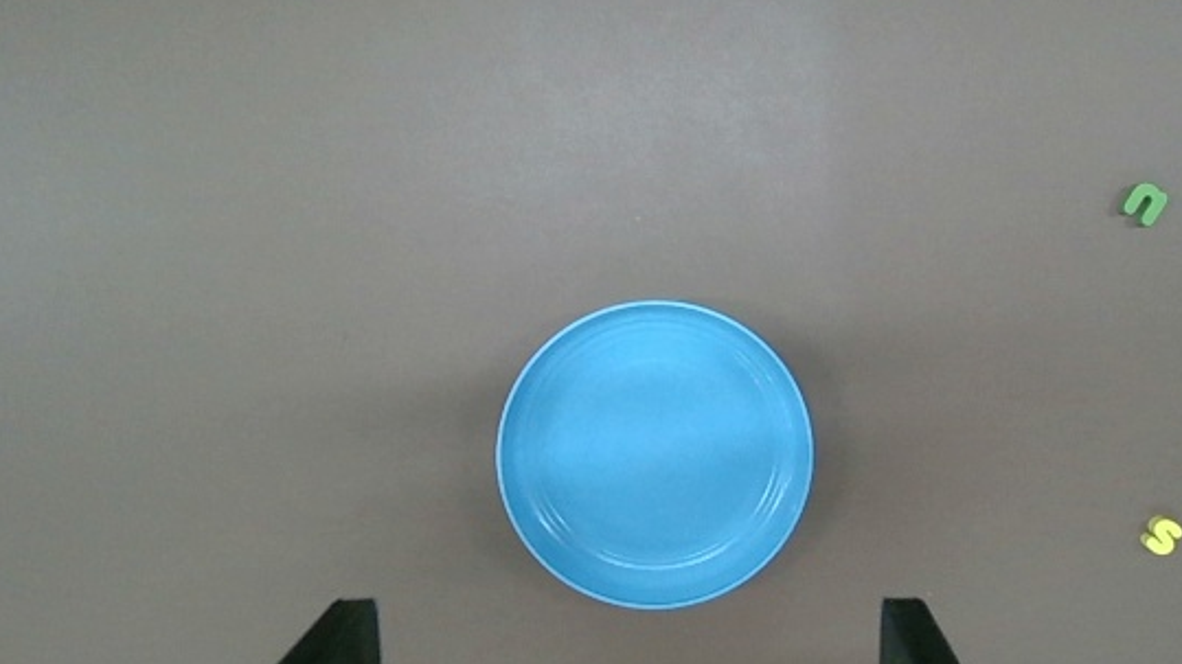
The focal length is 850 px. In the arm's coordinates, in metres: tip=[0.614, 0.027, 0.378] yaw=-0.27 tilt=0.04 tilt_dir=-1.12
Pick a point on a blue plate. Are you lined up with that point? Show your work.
Blue plate: pixel (652, 456)
Going straight down, the gripper lands at: (655, 326)
Offset right in the picture ~ -0.004 m
Offset up in the picture ~ -0.085 m
Picture right, in the arm's axes = (cos(yaw), sin(yaw)) = (cos(-0.27), sin(-0.27)) = (0.964, -0.267)
Picture up, in the arm's axes = (-sin(yaw), cos(yaw)) = (0.267, 0.964)
Move = offset right * picture right + offset up * picture up = -0.004 * (0.964, -0.267) + (-0.085) * (0.267, 0.964) = (-0.027, -0.081) m
New position = tip + move = (0.614, 0.027) + (-0.027, -0.081) = (0.587, -0.054) m
Distance to move = sqrt((-0.027)**2 + (-0.081)**2) = 0.085 m
Lined up (within 0.02 m)? 0.085 >= 0.02, so no
